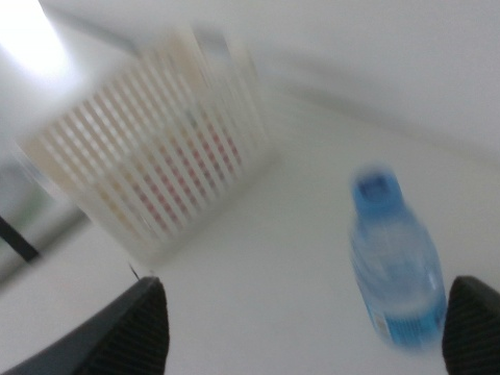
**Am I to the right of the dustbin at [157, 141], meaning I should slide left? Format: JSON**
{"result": true}

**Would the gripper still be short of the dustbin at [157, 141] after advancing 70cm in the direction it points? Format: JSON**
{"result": false}

